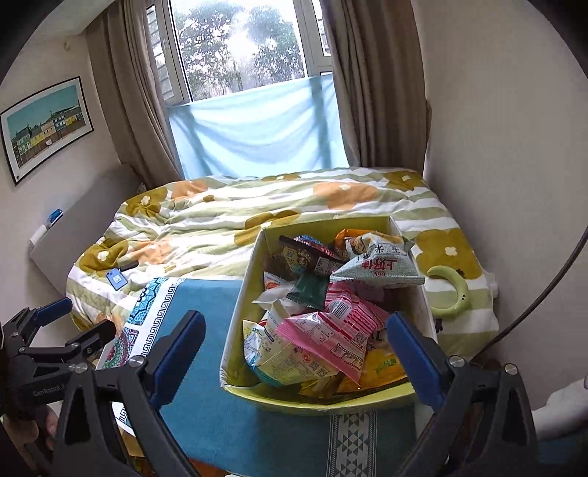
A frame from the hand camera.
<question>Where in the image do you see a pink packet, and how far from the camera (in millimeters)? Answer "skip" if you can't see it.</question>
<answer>[330, 332], 220 millimeters</answer>
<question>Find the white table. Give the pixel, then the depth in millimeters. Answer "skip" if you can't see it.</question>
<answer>skip</answer>
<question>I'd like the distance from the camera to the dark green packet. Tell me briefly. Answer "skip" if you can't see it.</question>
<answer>Close to 281 millimeters.</answer>
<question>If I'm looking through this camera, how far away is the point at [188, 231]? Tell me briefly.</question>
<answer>The point at [188, 231] sits about 1019 millimeters away.</answer>
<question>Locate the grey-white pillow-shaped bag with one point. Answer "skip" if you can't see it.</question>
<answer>[378, 267]</answer>
